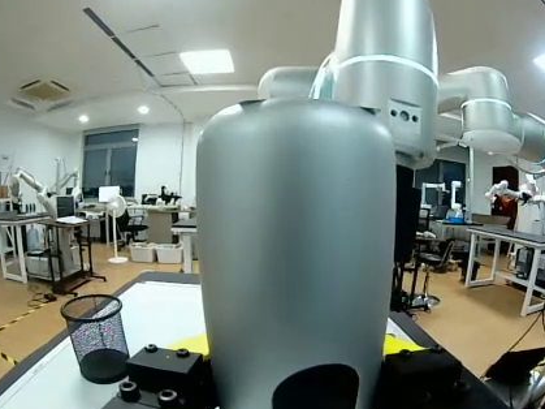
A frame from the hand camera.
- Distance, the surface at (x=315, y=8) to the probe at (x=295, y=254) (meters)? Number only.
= 2.57
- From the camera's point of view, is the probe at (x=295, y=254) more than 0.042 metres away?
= Yes
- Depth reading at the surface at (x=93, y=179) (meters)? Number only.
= 5.35
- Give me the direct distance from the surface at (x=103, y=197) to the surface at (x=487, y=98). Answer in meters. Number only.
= 6.27
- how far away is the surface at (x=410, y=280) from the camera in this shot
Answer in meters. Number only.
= 2.79
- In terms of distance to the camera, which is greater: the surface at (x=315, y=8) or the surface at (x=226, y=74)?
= surface at (x=226, y=74)
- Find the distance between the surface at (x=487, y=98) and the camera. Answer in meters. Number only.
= 0.40
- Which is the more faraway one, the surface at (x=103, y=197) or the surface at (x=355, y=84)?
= surface at (x=103, y=197)
